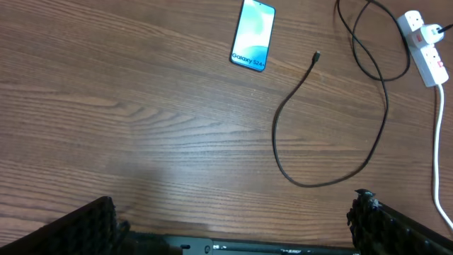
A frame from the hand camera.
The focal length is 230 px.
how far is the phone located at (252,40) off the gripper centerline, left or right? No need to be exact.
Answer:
The arm's lateral step to align the jaws with the phone located at (252,40) is 5 centimeters right.
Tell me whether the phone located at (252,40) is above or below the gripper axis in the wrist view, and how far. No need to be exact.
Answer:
According to the wrist camera, the phone located at (252,40) sits relative to the claw's center line at 3 centimeters up.
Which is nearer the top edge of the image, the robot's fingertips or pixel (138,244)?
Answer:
The robot's fingertips are closer to the top edge than pixel (138,244).
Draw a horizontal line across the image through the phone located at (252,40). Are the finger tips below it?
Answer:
Yes.
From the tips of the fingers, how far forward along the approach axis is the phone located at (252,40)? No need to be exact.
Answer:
Along the gripper's pointing direction, the phone located at (252,40) lies ahead of the fingertips by 44 centimeters.
